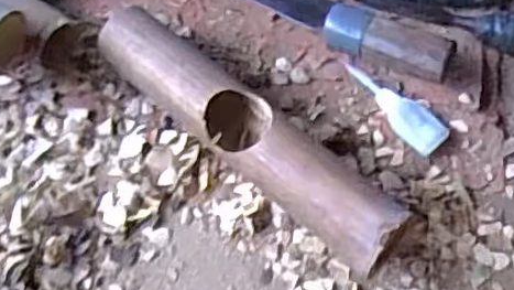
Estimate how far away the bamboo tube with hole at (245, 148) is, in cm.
52.7
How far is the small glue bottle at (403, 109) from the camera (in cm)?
58.3
